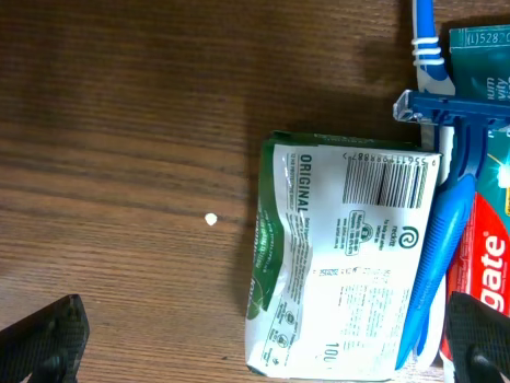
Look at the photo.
Where is the blue razor left-right relative to the gripper fingers, and how far?
[A] 6.7 centimetres left
[B] 6.7 centimetres right
B
How much more forward travel do the fingers need to be level with the blue razor?
[A] 13.1 centimetres
[B] 3.5 centimetres
[C] 6.8 centimetres
B
Tell me how the hand must move, in its own frame, to be at the toothpaste tube at column 502, row 55.
[A] 8.2 centimetres right / 6.2 centimetres up / 5.5 centimetres forward
[B] 8.2 centimetres left / 6.2 centimetres up / 5.5 centimetres forward
[C] 8.2 centimetres right / 6.2 centimetres down / 5.5 centimetres forward
[D] 8.2 centimetres left / 6.2 centimetres down / 5.5 centimetres forward
A
What vertical jog, in the tool frame, puts the fingertips in line with the blue razor?
[A] 4.5 centimetres up
[B] 4.5 centimetres down
A
